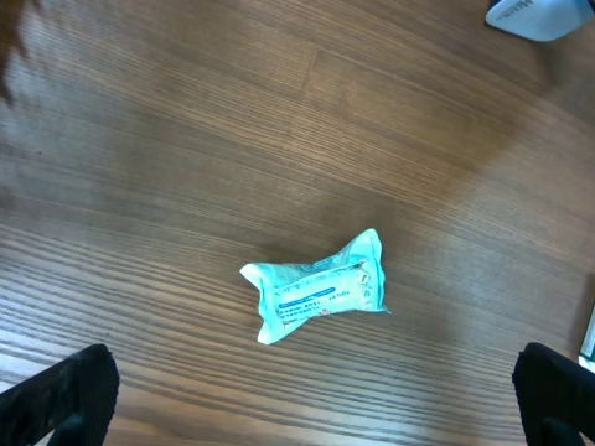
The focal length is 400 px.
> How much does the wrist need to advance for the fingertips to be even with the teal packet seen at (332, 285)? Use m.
0.208 m
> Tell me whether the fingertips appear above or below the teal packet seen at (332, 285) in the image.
Below
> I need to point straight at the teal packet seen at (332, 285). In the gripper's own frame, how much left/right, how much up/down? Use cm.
Right 1.1 cm; down 12.2 cm
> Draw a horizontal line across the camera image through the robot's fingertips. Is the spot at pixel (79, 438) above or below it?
Below
